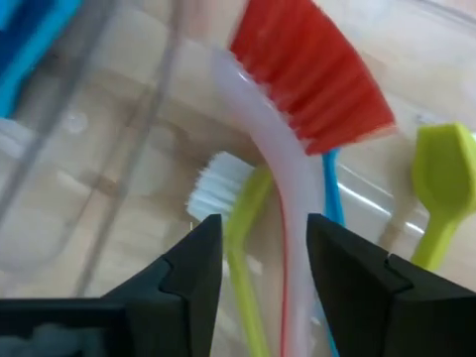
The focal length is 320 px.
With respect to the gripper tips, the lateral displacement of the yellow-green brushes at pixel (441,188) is 84 mm right.
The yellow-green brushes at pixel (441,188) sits 150 mm from the camera.
